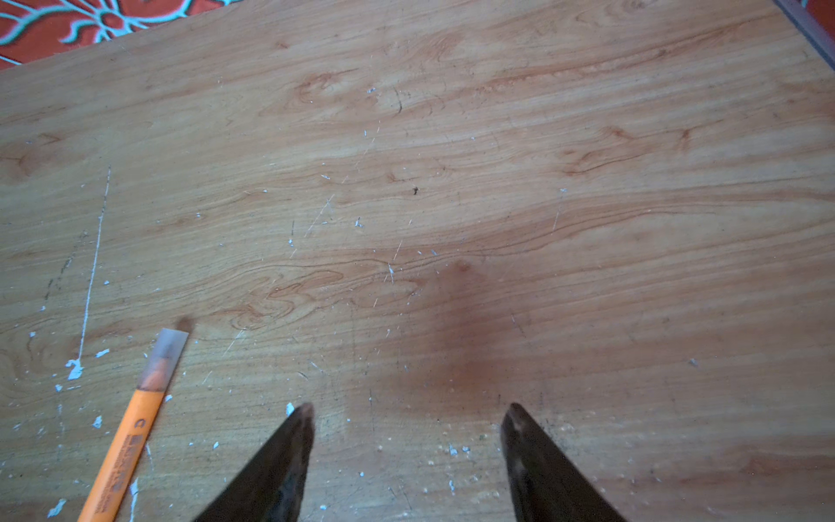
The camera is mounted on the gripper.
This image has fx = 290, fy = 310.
1. After turning the picture upside down, would the orange pen at (105, 495) end up nearer the bottom edge than the small translucent plastic cap at (163, 357)?
A. no
B. yes
A.
2. Turning the image 90 degrees counterclockwise, in which half would the orange pen at (105, 495) land, bottom or top?
A. top
B. bottom
B.
3. If your eyes travel up the frame, which of the orange pen at (105, 495) or the small translucent plastic cap at (163, 357) is the final one they meet?
A. the orange pen
B. the small translucent plastic cap
B.
